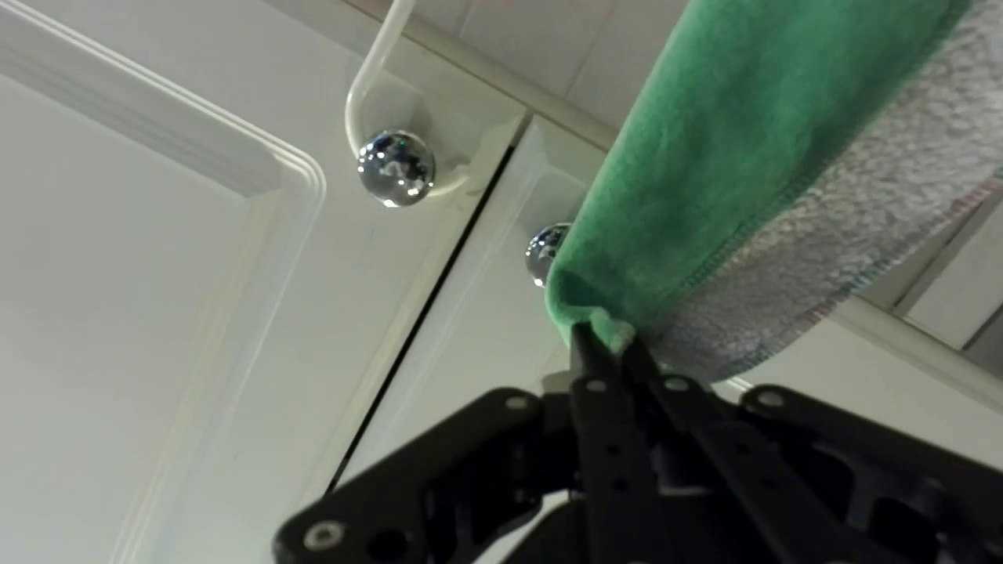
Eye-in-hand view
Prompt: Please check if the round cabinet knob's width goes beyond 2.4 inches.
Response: No

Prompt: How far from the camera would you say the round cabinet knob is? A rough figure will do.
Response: 9 inches

